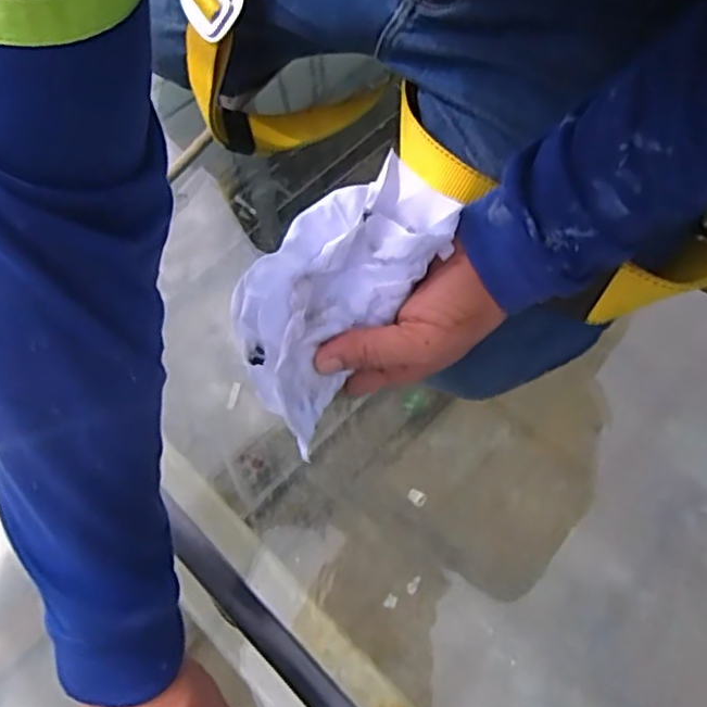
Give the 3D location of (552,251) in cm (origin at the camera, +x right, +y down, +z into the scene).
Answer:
(10.0, -5.5, 35.2)

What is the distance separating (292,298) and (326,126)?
32.9cm

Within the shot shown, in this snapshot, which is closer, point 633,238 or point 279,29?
point 633,238

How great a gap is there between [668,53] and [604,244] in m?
0.093

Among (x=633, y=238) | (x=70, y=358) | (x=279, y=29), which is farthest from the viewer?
(x=279, y=29)

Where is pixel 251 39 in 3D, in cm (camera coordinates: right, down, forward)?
(-7.8, -24.1, 50.8)

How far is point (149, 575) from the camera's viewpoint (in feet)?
1.138

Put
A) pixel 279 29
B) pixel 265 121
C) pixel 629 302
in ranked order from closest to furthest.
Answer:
pixel 629 302 < pixel 279 29 < pixel 265 121

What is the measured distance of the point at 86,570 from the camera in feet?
1.048

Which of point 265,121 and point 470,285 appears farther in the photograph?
point 265,121

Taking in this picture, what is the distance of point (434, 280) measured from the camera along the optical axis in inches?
14.67

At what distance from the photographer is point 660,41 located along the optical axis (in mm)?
323

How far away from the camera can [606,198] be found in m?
0.338

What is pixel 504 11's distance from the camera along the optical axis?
1.312 feet

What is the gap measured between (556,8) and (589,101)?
0.072 meters

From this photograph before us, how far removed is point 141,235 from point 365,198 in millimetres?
143

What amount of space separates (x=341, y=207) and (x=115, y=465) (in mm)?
178

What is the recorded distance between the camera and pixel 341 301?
1.236ft

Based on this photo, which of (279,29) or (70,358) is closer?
(70,358)

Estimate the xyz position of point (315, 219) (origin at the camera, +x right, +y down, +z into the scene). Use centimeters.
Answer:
(-2.1, -7.6, 37.8)

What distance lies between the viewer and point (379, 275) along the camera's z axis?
37.5 cm

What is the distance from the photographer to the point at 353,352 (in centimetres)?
37.0
